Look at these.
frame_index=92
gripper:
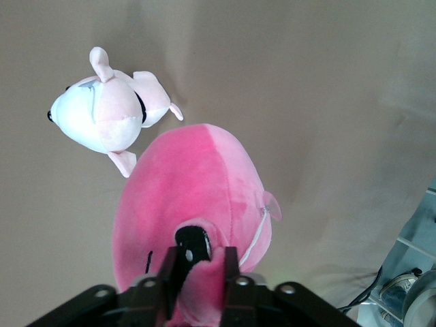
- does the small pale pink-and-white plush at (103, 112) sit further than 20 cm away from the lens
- Yes
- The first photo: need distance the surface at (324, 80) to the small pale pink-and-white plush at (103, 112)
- 41.2 cm
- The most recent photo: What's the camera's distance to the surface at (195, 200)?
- 17.2 cm
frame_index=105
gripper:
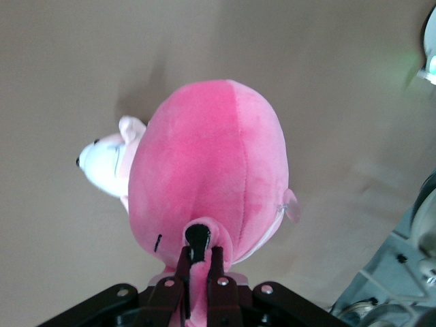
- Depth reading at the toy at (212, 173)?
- 17.2 cm
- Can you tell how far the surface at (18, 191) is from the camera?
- 57.2 cm
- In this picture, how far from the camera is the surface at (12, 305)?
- 70.9 cm
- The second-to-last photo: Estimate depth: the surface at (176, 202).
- 17.6 cm
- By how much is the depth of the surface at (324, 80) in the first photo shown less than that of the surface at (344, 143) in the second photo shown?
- 10.1 cm
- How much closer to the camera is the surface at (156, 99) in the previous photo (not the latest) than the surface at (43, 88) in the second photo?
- 6.6 cm
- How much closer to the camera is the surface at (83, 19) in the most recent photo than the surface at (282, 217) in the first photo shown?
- 18.5 cm
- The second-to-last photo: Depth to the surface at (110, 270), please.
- 63.1 cm
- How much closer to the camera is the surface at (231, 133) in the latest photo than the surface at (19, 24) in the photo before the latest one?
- 23.2 cm
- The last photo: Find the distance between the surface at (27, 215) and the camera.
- 59.9 cm
